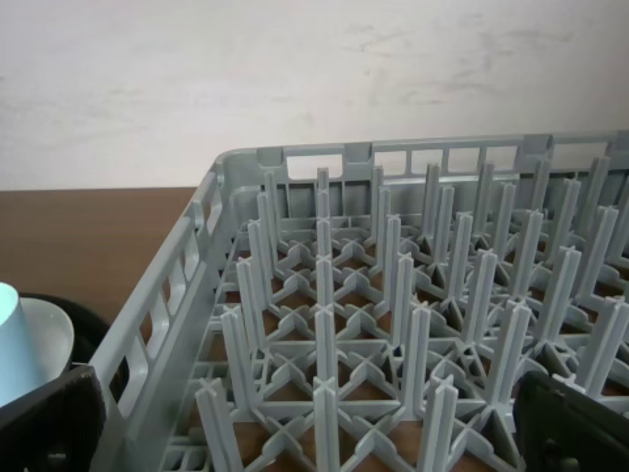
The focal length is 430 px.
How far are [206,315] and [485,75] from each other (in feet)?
1.486

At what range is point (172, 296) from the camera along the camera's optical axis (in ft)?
0.959

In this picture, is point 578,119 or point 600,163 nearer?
point 600,163

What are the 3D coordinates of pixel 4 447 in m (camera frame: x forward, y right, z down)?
(0.064, -0.048, 0.033)

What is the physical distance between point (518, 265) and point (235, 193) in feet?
0.947

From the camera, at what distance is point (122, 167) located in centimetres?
64.7

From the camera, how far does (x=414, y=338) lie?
9.59 inches

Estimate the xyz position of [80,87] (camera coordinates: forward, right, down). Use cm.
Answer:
(59.1, -33.2, -21.1)

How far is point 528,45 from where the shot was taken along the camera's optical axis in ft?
1.715

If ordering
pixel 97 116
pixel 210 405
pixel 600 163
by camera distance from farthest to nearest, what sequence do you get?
pixel 97 116, pixel 600 163, pixel 210 405

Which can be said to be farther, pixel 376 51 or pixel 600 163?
pixel 376 51

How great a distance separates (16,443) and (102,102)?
632mm

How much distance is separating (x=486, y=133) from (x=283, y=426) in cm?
48.1

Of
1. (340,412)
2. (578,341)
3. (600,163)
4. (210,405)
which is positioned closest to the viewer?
(210,405)

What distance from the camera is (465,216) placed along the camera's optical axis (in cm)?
32.3

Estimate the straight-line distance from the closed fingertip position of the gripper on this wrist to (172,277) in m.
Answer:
0.221

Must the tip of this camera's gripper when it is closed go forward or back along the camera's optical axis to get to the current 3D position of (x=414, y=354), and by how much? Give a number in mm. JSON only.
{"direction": "forward", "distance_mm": 155}

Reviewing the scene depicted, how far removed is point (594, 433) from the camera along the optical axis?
7.1 cm

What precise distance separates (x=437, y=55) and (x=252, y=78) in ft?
0.786

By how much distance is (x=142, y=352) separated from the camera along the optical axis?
0.771ft

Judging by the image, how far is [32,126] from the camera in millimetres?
624

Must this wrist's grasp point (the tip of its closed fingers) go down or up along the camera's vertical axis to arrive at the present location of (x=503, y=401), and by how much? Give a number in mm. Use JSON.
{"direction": "down", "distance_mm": 68}

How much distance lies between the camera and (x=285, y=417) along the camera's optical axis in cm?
26.9

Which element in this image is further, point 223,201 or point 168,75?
point 168,75

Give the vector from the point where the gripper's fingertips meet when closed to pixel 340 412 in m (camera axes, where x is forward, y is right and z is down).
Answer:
(0.171, 0.019, 0.075)

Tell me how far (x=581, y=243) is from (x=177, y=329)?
376 millimetres

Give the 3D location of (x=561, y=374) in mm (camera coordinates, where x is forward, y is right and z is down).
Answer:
(288, 166, 93)
